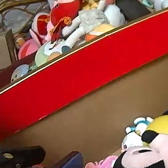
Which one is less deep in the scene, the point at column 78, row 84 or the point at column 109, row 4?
The point at column 78, row 84, by the look of it.
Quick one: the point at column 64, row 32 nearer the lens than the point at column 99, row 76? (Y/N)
N.
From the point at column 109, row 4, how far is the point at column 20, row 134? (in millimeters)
approx 687 mm
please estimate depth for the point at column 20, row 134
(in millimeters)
366 mm or so.
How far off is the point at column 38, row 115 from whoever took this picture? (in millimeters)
Roughly 358 mm from the viewpoint.
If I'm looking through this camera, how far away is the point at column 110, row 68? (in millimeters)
About 364 mm from the camera.
